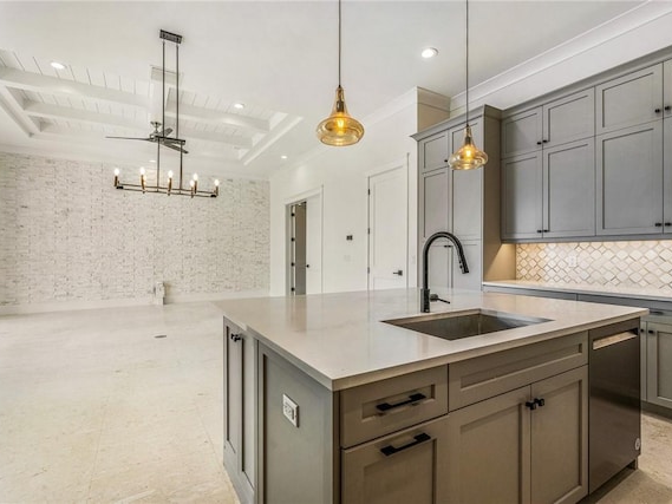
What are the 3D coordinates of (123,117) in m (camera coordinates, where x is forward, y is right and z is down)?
(5.51, -3.29, -2.08)

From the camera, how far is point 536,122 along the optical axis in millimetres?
3318

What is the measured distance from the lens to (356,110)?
4.72 metres

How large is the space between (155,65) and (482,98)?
351cm

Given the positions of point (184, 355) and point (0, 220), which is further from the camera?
point (0, 220)

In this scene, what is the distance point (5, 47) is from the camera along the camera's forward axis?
3239 millimetres

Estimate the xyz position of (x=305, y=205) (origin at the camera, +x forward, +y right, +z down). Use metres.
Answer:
(7.82, -0.68, -1.01)

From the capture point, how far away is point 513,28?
9.91ft

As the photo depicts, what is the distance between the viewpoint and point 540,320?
161 centimetres

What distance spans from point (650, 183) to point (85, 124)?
7377 millimetres

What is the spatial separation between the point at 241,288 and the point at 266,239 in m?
1.33

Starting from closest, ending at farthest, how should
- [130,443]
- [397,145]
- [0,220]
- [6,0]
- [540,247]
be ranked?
[130,443] < [6,0] < [540,247] < [397,145] < [0,220]

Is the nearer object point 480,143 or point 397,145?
point 480,143

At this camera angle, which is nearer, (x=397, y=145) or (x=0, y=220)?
(x=397, y=145)

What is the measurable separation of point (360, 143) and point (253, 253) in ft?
14.6

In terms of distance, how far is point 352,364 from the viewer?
0.97 m

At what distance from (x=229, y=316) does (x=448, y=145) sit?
3.01 metres

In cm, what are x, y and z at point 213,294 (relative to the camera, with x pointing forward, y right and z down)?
(812, -280, 97)

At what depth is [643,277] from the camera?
294 centimetres

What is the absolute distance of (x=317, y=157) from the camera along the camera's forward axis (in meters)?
6.36

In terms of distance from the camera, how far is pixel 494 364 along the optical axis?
1.23 meters

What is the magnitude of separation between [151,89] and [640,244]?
205 inches

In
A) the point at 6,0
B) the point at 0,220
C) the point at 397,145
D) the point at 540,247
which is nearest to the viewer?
the point at 6,0
